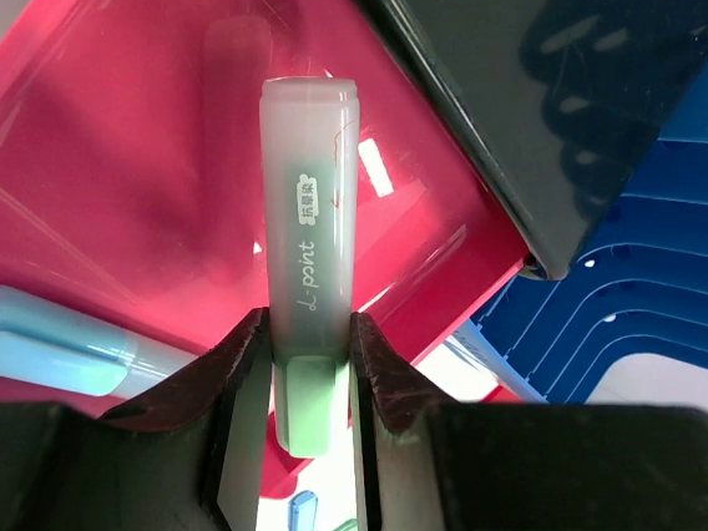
The pink drawer at [129, 148] — depth?

124 mm.

The pale green highlighter at [309, 201] — depth?

111 mm.

Point [181, 138] — depth?

130 mm.

Point [471, 221] — depth?

203 mm.

Point [239, 419] — depth?

87 mm.

Point [474, 122] — depth?

114 mm.

Is point [287, 121] nearer to the camera than point [557, 157], or the other way round?

Point [287, 121], I think.

